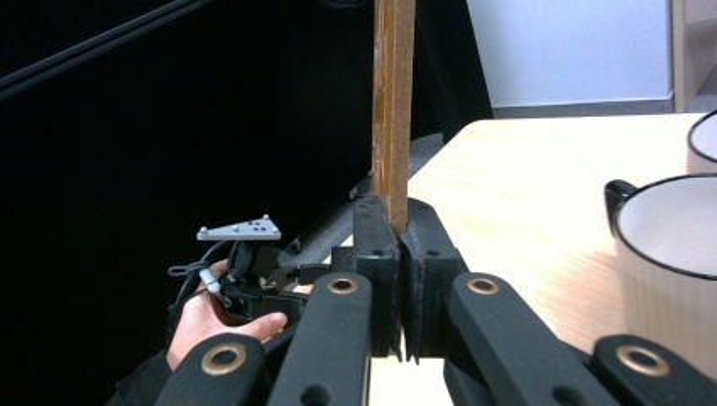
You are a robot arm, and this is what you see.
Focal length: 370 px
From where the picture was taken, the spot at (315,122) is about 1.42 m away.
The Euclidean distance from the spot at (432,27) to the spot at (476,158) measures 1.11 m.
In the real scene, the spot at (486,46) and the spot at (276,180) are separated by 1.11 m, point to point.
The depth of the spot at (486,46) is 1.64 m.
